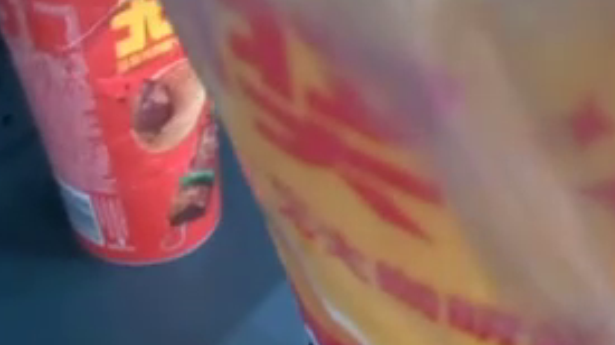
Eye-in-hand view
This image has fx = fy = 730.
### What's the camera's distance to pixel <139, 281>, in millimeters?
349 millimeters

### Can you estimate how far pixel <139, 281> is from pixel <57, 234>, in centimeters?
4.6 centimeters

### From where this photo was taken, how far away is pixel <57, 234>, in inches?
14.4 inches

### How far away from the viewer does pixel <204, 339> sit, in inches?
12.9 inches

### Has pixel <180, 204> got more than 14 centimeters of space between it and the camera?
yes

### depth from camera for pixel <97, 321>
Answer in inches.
13.1 inches

